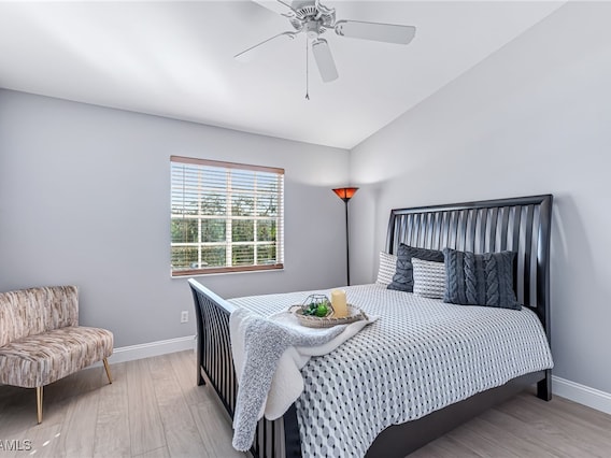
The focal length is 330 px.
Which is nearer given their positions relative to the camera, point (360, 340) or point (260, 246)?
point (360, 340)

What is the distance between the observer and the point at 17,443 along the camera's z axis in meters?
1.93

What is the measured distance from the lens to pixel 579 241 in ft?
8.08

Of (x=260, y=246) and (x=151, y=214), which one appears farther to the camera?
(x=260, y=246)

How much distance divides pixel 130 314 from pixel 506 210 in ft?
11.8

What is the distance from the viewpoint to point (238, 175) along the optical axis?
12.7 feet

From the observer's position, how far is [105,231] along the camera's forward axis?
10.2 ft

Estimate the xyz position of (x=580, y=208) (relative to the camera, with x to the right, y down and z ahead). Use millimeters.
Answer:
(2015, -154, 2454)

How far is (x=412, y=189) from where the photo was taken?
149 inches

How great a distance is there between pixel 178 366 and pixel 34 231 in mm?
1714

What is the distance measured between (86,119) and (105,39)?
99 centimetres

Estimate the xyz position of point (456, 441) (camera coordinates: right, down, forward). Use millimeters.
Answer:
(909, 1280, 2004)

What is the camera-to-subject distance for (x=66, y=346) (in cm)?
233

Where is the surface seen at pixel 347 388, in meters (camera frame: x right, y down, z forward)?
(0.18, 0.69, 1.44)

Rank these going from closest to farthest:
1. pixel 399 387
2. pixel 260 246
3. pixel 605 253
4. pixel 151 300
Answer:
pixel 399 387 < pixel 605 253 < pixel 151 300 < pixel 260 246

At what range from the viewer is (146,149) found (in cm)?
330

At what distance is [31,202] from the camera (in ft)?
9.20

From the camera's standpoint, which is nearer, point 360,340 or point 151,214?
point 360,340

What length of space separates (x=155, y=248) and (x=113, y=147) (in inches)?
41.2

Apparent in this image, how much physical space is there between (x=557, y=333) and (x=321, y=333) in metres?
2.17

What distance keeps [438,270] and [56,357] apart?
2.90 meters

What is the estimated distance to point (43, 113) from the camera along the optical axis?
2852 millimetres

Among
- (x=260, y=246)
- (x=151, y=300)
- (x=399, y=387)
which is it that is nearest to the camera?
(x=399, y=387)
